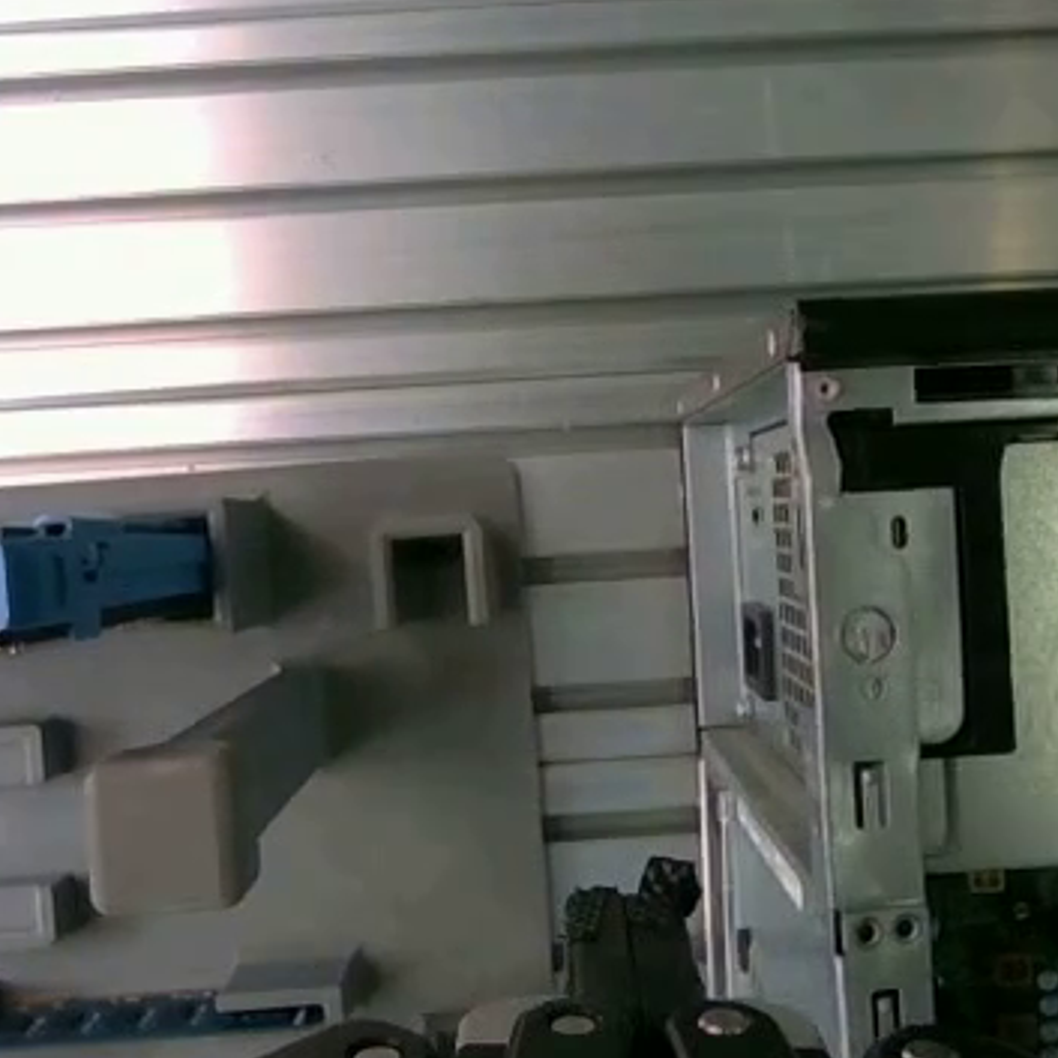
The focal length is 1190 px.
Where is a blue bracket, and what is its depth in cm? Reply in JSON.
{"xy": [64, 573], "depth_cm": 21.8}
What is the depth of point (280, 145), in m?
0.369
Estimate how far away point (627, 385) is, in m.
0.369
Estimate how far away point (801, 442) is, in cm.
20.1
